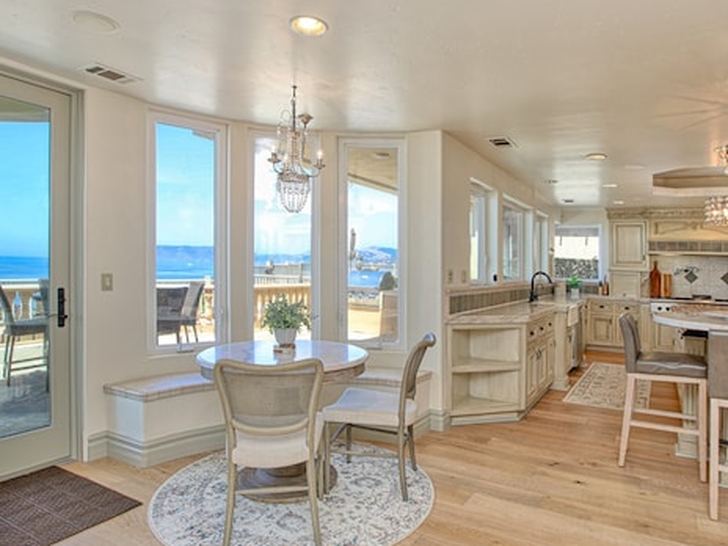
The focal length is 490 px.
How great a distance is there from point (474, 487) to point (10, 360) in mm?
2877

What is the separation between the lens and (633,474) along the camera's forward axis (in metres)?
3.04

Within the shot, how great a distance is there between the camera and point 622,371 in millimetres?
6224

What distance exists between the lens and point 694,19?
1.98m

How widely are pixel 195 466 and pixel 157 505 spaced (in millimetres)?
512

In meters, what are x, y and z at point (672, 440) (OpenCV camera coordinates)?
(2.39, 1.30, 3.62)

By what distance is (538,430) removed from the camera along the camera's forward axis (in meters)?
3.90

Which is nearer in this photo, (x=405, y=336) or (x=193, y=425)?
(x=193, y=425)

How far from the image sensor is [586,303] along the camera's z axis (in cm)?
727

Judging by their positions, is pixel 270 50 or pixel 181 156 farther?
pixel 181 156

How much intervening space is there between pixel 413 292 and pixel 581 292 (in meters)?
5.16

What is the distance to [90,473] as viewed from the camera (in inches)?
124

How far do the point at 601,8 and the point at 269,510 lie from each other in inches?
112

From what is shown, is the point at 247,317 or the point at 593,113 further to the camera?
the point at 247,317

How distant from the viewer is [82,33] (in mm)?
2453

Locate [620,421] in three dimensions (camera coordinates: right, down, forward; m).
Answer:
(2.25, 1.30, 4.13)

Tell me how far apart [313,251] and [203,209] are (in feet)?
2.94

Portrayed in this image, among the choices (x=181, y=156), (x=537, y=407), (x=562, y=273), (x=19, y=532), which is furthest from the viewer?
(x=562, y=273)

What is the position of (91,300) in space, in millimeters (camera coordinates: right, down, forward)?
(-1748, 178, 3324)

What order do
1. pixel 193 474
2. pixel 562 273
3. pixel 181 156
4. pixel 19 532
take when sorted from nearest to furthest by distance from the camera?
pixel 19 532, pixel 193 474, pixel 181 156, pixel 562 273

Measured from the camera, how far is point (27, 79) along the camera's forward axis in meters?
3.11

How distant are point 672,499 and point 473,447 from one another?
4.21 feet

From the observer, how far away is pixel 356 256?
13.7ft
